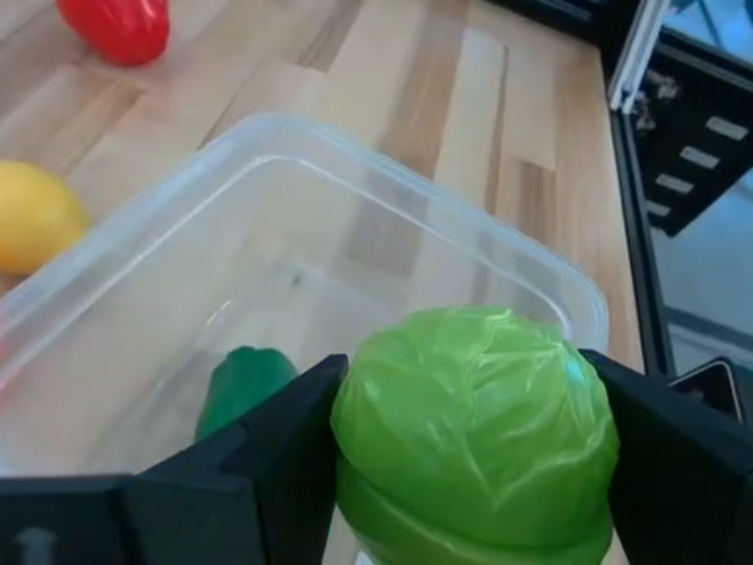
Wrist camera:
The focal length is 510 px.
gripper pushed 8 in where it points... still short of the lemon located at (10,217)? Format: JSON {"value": false}
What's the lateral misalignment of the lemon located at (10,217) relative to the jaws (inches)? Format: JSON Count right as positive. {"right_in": -6.2}
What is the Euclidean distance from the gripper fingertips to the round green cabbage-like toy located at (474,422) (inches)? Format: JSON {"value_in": 1.5}
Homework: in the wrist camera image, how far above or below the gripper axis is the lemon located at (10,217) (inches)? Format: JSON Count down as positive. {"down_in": -0.7}
